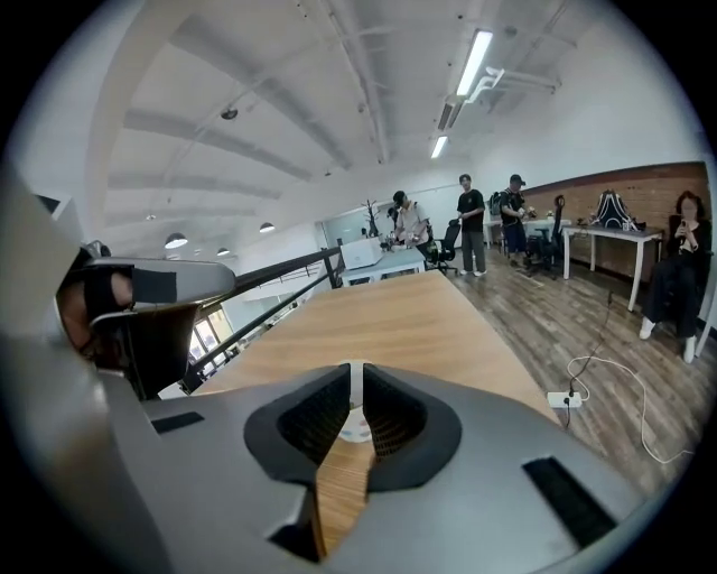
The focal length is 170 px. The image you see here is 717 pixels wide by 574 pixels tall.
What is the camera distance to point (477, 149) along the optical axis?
3422 mm

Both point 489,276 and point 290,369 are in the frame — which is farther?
point 489,276

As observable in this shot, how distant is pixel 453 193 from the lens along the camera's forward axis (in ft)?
14.880

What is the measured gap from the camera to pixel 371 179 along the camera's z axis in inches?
198.11

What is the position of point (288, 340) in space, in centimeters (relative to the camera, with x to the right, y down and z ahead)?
(-27.4, 22.0, 60.4)

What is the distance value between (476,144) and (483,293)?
4.505m

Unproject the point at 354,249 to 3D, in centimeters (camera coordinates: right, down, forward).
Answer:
(-4.8, -32.0, 157.6)

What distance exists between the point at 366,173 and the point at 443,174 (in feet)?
7.985

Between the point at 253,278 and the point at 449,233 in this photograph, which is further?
the point at 449,233

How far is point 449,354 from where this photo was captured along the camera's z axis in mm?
335

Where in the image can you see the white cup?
(353,427)

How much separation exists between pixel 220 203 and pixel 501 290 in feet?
23.923

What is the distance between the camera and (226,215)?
4713mm

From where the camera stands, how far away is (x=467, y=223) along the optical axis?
261.1 cm

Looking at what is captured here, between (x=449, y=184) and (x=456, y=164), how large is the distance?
703 millimetres

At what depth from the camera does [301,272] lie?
6342 millimetres

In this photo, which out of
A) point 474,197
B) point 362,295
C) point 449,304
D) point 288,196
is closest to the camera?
point 449,304

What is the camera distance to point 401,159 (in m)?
4.580
